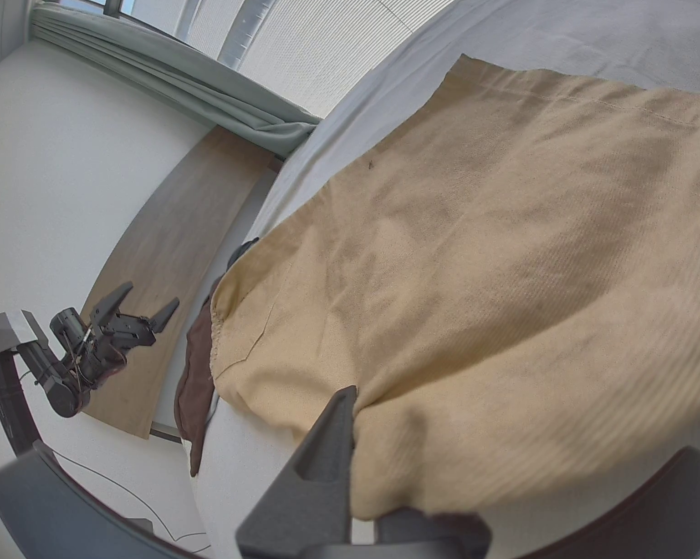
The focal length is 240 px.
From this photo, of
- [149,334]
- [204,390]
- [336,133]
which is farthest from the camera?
[336,133]

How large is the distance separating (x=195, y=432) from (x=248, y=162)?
1.242m

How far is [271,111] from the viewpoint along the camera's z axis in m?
0.998

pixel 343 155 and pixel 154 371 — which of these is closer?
pixel 343 155

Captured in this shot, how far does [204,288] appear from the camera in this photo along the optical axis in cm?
89.6

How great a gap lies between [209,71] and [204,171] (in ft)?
1.662

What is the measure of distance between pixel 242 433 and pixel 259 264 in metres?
0.225

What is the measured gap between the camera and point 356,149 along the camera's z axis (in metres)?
0.318

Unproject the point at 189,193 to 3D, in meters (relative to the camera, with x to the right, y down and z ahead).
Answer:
(-0.743, -0.386, 0.925)

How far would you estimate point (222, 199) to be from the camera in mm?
1018

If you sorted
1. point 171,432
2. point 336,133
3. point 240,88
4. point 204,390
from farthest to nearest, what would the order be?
point 240,88, point 171,432, point 336,133, point 204,390

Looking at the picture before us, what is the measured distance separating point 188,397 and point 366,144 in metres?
0.560

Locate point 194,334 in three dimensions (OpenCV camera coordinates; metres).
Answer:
(-0.350, 0.127, 0.473)

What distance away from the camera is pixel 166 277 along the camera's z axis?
794 mm

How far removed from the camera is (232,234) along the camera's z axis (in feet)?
3.367

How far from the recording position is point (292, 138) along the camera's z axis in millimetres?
1073

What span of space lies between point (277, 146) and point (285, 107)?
0.693ft

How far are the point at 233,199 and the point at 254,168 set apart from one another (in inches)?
9.46

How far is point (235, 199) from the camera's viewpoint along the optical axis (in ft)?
3.483

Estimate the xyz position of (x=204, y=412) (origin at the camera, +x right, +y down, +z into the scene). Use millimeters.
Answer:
(-263, 241, 358)

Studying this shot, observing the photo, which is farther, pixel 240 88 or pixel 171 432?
pixel 240 88

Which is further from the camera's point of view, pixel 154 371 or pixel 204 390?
pixel 154 371

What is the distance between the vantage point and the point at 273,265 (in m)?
0.333
